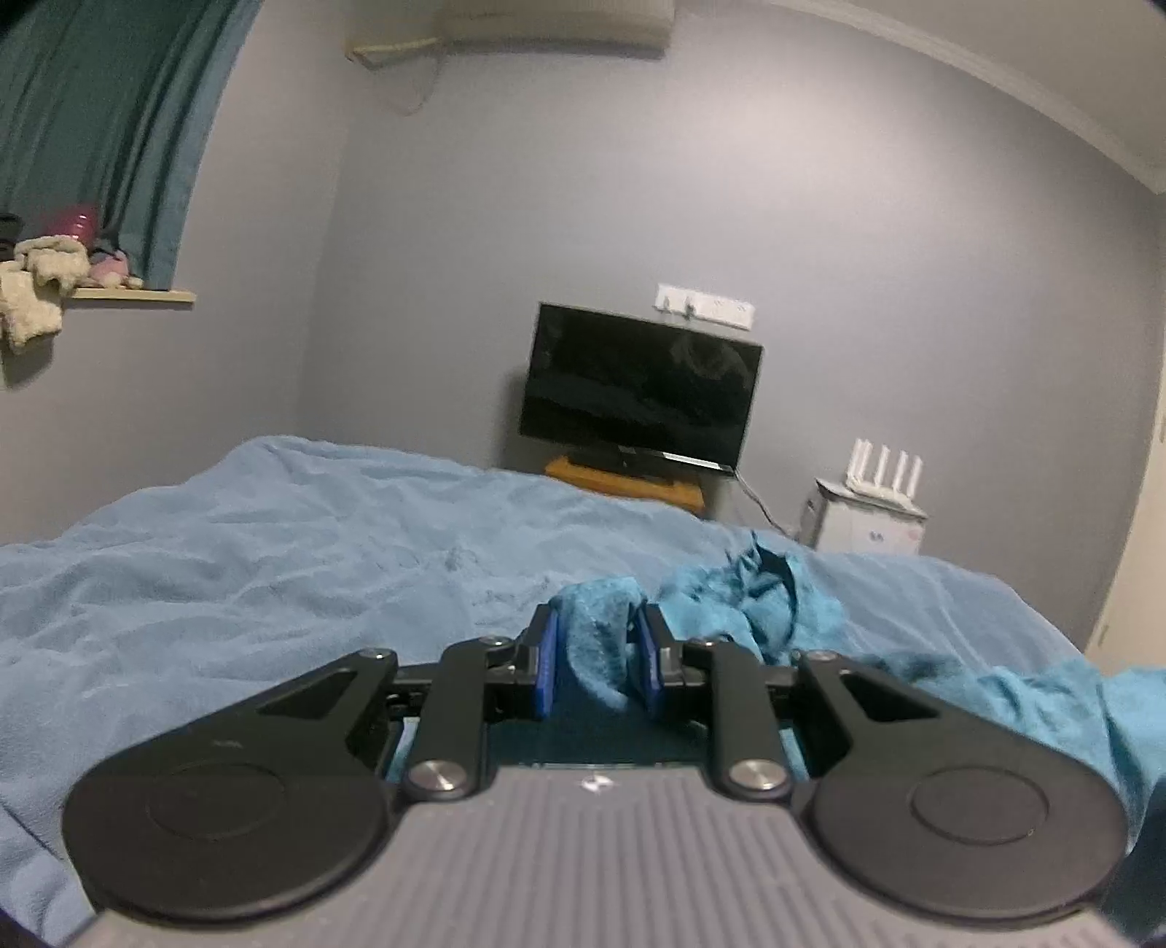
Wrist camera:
In the real world, how wide is the black flat-screen television near [642, 394]?
0.42 metres
Let me know the depth of the black flat-screen television near [642, 394].
1.75 metres
Quick one: depth of the light blue blanket-covered bed near [292, 553]?
0.61 metres
i need the depth for the white four-antenna router near [884, 467]
1.76 metres
